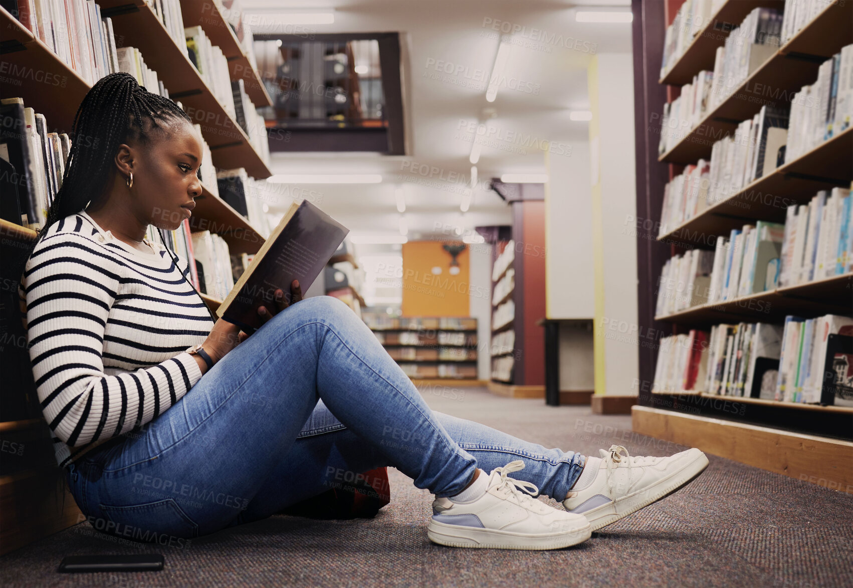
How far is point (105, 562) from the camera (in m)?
0.937
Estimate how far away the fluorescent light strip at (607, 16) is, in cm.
419.1
